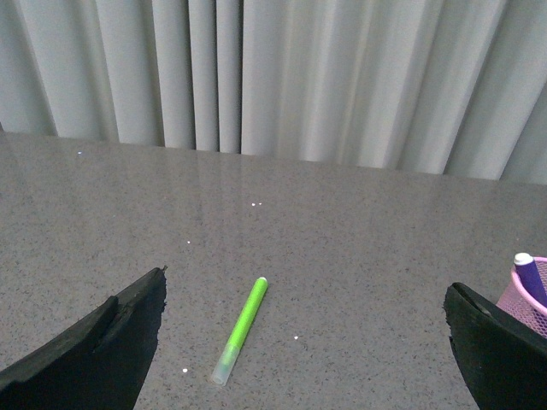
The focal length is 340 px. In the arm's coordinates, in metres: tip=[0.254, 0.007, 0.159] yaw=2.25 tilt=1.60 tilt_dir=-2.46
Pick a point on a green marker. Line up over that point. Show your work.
Green marker: pixel (241, 328)
Where the gripper would land: below the picture
Error right in the picture ≈ -0.035 m
Error up in the picture ≈ 0.168 m
Picture right, in the arm's axes = (cos(yaw), sin(yaw)) = (cos(2.25), sin(2.25)) = (-0.628, 0.778)
Picture up, in the arm's axes = (-sin(yaw), cos(yaw)) = (-0.778, -0.628)
Move = error right × picture right + error up × picture up = -0.035 × (-0.628, 0.778) + 0.168 × (-0.778, -0.628) = (-0.109, -0.133) m
New position = tip + move = (0.254, 0.007) + (-0.109, -0.133) = (0.145, -0.126) m
Distance to move = √((-0.109)² + (-0.133)²) = 0.172 m
Lined up to begin with (within 0.02 m)? 0.172 ≥ 0.02, so no
